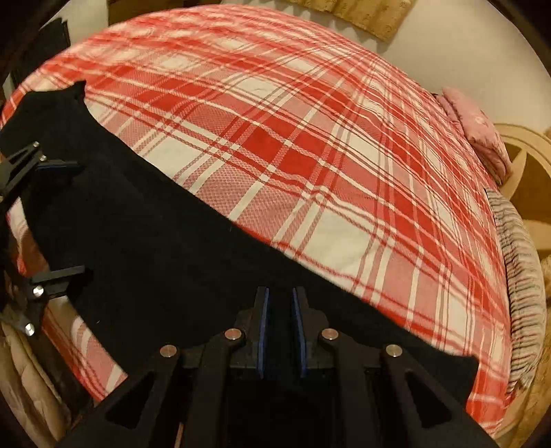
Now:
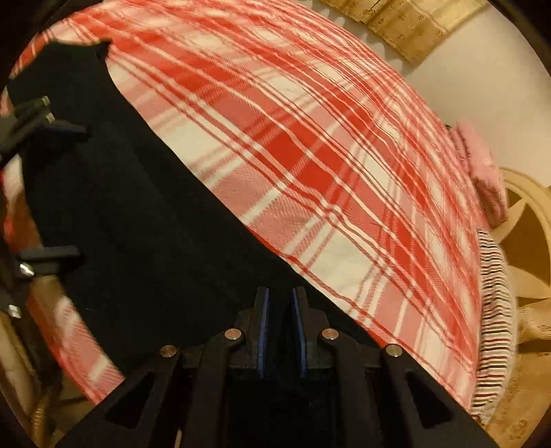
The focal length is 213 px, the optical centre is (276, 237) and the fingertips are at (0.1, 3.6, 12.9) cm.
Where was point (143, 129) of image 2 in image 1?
[128, 153]
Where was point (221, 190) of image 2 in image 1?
[206, 193]
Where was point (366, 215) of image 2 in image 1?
[357, 191]
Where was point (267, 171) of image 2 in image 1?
[248, 167]
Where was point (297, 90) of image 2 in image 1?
[268, 87]
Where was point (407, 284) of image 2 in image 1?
[415, 252]
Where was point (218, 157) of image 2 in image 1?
[199, 164]
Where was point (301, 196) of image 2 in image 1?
[285, 184]
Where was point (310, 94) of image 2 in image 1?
[282, 88]
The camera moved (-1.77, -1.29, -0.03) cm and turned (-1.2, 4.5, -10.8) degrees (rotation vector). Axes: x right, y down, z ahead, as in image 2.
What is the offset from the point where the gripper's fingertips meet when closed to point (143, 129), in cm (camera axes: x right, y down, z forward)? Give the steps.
Match in image 1: (128, 153)
Lens distortion: too large to triangulate
Depth ≈ 13.0 cm
Right of the camera ≈ -10.8 cm
Down from the camera ≈ -8.8 cm
Offset = (right, down, depth) - fingertips = (-10.8, -8.8, 13.0) - (0.1, 3.6, 12.9) = (-10.9, -12.4, 0.1) cm
Is that point where the fingertips would close? no
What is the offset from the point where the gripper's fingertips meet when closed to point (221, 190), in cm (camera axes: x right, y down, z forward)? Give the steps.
Match in image 1: (206, 193)
Lens distortion: too large to triangulate
Depth ≈ 14.4 cm
Right of the camera ≈ -3.9 cm
Down from the camera ≈ -3.3 cm
Offset = (right, down, depth) - fingertips = (-3.9, -3.3, 14.4) - (0.1, 3.6, 12.9) = (-4.0, -6.9, 1.5) cm
Is that point where the fingertips would close? no
